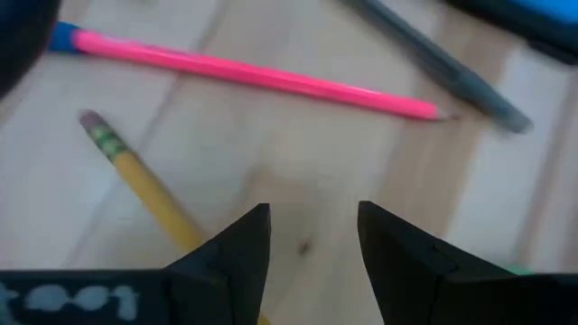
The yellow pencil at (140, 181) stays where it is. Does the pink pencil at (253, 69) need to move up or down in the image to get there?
down
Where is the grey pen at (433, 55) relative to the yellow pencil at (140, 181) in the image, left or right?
right
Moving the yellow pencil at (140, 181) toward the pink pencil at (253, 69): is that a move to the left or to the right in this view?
right
